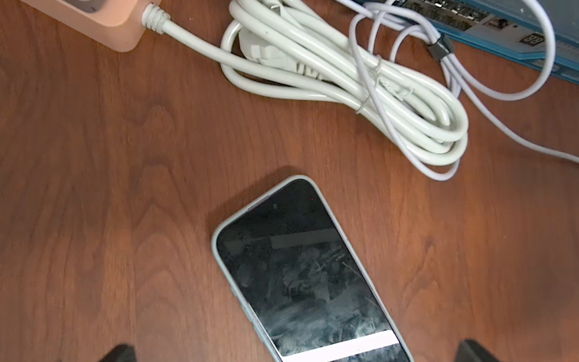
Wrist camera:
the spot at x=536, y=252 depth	27 cm
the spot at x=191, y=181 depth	21 cm
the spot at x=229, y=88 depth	22 cm
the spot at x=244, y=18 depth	19 cm
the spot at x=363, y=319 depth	23 cm
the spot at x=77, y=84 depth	20 cm
